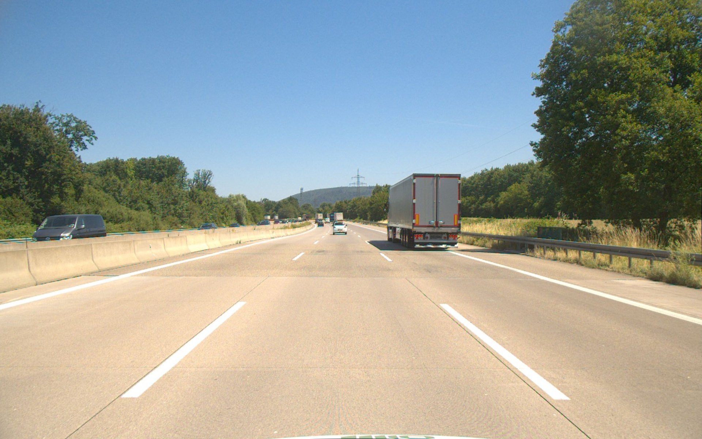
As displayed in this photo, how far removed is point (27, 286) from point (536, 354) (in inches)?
446

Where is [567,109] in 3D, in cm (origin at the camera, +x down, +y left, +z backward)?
(-506, -1053, -2944)

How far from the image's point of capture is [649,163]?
27779 millimetres

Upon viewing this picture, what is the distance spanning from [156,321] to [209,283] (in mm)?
5320

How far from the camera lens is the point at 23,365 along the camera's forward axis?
6257 millimetres

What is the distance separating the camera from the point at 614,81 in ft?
102

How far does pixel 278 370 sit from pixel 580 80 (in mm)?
27459

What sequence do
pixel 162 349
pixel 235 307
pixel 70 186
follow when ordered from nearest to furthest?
pixel 162 349, pixel 235 307, pixel 70 186

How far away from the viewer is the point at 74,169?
77152mm

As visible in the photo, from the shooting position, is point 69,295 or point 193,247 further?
point 193,247

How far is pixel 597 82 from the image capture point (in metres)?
29.9

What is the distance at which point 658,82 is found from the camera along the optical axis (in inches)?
1111

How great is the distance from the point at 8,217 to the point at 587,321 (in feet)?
230

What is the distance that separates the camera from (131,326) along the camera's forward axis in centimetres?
849

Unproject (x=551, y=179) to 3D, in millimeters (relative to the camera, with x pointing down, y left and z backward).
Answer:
(-1872, -10311, -31331)

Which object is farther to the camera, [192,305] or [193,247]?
[193,247]

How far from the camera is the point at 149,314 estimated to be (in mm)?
9624

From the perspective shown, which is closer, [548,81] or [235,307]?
[235,307]

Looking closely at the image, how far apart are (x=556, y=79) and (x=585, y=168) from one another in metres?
5.12

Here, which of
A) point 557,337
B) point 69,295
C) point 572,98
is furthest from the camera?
point 572,98

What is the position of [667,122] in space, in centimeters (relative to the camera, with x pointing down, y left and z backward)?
(-435, -1521, -2888)

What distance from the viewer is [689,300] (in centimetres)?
1186

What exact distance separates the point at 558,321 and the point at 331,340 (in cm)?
381
